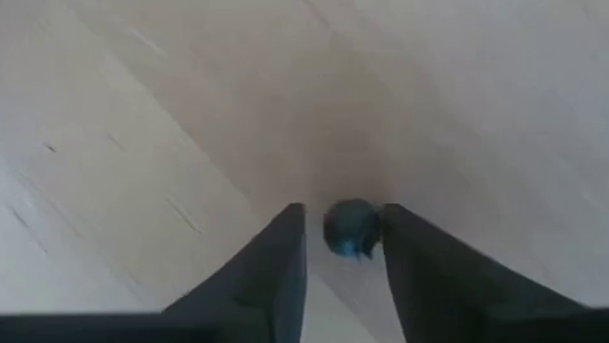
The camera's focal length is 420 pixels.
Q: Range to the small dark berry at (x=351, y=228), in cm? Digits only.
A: 10.3
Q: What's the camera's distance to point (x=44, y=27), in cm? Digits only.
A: 11.0
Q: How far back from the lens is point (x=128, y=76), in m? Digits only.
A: 0.109
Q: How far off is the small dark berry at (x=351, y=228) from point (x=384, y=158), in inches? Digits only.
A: 0.8
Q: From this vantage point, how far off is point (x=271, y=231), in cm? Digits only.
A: 8.6
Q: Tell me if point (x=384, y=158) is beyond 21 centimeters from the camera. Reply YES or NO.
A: NO
